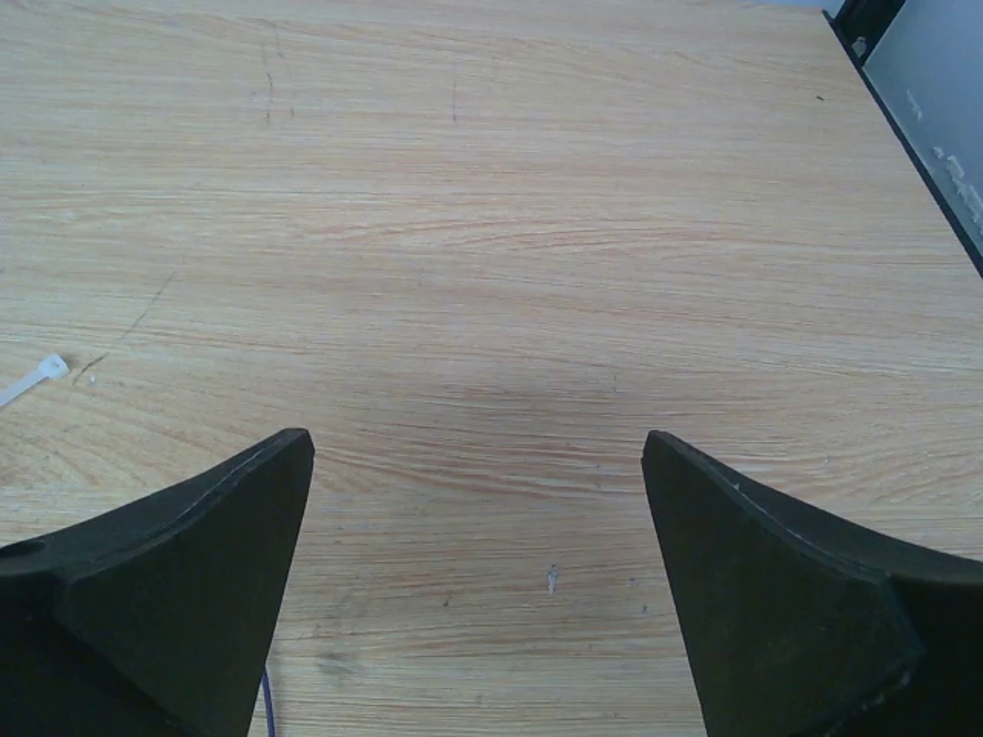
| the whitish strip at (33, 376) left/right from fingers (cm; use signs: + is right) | -16.4 |
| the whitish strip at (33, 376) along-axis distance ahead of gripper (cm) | 6.2 |
